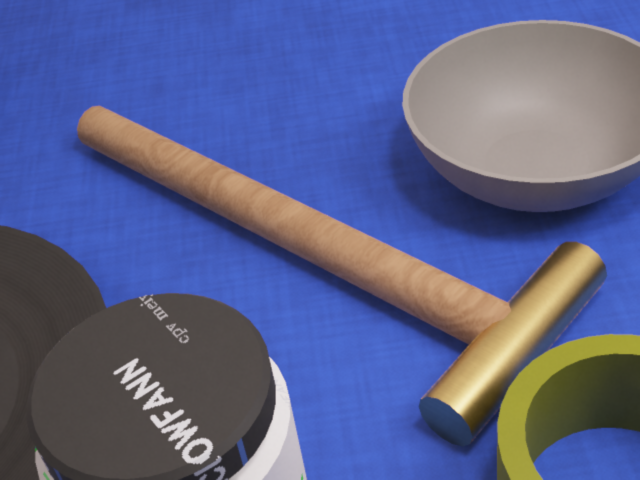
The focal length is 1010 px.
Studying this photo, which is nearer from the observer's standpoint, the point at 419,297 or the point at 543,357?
the point at 543,357

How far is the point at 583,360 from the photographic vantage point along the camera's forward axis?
0.39 m

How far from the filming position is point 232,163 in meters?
0.58

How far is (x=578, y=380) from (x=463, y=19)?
331 millimetres

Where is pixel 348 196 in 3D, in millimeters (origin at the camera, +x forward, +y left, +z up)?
(546, -15, 24)

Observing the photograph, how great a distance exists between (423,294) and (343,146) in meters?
0.15

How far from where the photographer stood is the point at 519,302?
443 mm

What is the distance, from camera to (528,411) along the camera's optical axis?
37.6 centimetres

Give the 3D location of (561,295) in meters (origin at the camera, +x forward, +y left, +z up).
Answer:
(0.445, -0.106, -0.024)

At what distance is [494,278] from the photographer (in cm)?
49.0

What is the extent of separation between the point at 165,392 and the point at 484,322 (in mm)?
196

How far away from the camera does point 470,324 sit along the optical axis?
0.44 meters

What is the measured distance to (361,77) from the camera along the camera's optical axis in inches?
24.64

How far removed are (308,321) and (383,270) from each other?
0.04 m

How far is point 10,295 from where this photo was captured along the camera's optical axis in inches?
19.89

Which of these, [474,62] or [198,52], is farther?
[198,52]

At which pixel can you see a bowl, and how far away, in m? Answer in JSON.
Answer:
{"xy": [530, 113], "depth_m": 0.570}

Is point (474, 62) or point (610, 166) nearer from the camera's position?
point (610, 166)
